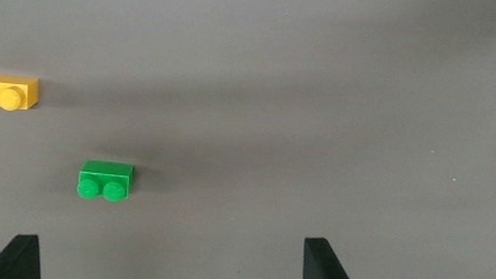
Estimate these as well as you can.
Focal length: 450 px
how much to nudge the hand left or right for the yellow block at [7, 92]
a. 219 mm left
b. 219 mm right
a. 219 mm left
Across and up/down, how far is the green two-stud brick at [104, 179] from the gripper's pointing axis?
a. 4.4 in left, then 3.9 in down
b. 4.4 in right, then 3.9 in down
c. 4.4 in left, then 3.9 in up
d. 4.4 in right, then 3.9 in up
a. 4.4 in left, then 3.9 in down
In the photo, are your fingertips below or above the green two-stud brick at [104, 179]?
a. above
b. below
b. below
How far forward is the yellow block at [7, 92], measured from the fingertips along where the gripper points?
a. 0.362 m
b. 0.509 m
a. 0.362 m
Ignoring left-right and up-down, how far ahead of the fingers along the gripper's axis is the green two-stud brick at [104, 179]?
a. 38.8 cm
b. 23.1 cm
a. 38.8 cm
